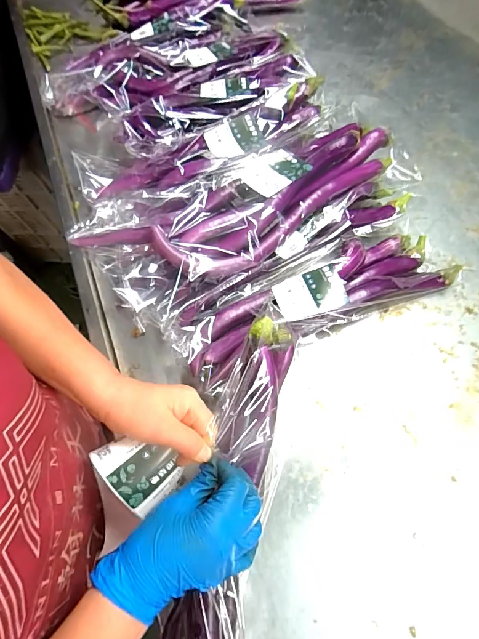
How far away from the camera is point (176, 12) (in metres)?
0.650

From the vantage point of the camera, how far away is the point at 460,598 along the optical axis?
36.4cm

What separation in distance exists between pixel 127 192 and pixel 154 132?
0.342ft

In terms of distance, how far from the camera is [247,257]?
43.6 centimetres

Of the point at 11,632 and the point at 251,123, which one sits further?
the point at 251,123

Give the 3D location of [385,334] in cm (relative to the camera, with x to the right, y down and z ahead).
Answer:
(19.4, 2.0, 47.1)

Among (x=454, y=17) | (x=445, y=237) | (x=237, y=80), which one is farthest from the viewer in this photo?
(x=454, y=17)

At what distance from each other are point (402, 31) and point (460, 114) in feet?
0.741

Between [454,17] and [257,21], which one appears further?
[454,17]

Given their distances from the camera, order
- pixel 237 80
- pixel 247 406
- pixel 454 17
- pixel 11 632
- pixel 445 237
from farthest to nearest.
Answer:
pixel 454 17, pixel 237 80, pixel 445 237, pixel 247 406, pixel 11 632

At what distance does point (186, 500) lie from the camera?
0.297 metres

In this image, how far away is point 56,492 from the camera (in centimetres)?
26.8

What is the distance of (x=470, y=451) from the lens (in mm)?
415

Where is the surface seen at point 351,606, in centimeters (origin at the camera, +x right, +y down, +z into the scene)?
(11.5, 29.4, 36.3)

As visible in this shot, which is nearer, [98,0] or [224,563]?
[224,563]

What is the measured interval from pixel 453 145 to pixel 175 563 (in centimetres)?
68.7

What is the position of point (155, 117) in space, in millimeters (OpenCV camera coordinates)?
(-129, -312, 547)

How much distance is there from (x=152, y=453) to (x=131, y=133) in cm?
45.7

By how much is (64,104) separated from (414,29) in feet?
2.183

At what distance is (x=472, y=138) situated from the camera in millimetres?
579

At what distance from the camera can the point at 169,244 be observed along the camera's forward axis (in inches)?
16.18

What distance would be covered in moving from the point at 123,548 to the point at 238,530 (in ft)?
0.296

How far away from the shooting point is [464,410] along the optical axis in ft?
1.424
